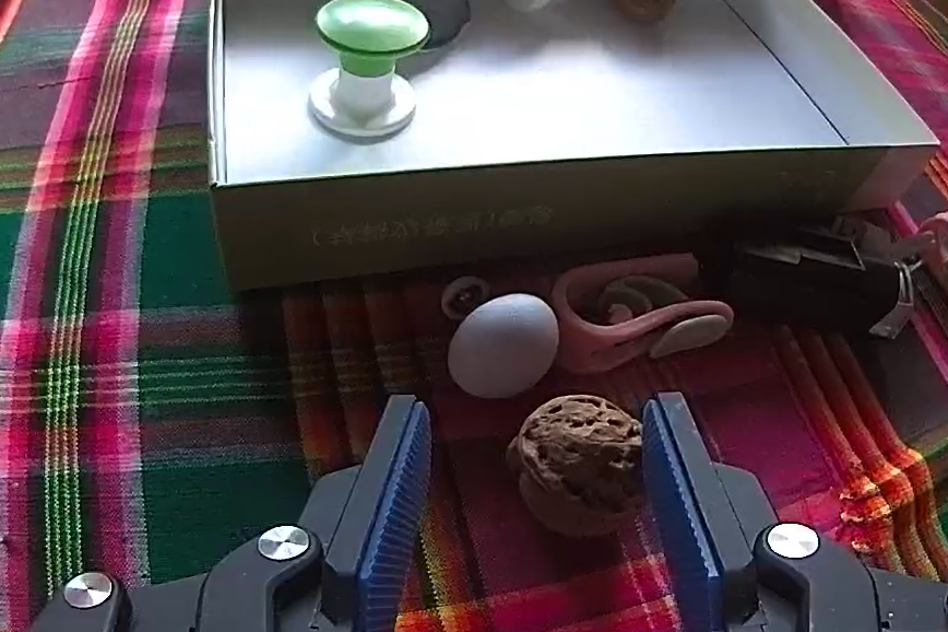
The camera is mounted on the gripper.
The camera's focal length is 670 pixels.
### To wedge a folded napkin into the gap between the black cylinder at 820,281 and the pink clip, which side of the black cylinder at 820,281 should it go against, from the camera's view: right or left?
left

### From the viewpoint of someone facing the lens, which side is the black cylinder at 820,281 on when compared to the green-topped spool, left or right?
left

### Someone meant to say 'the left one' of the green-topped spool and the brown walnut, as the camera sees them, but said 'the right one' by mistake. Which did they intend, the green-topped spool or the brown walnut?
the green-topped spool

### If you pull the pink clip toward the centre of the photo, on which side of it are you, right or left?
left

### If the photo were read like a map with north at the top, which of the green-topped spool or the white egg at 504,343 would be further north?
the green-topped spool

### Would a line sliding down from the top of the photo reach the green-topped spool before the black cylinder at 820,281?
yes

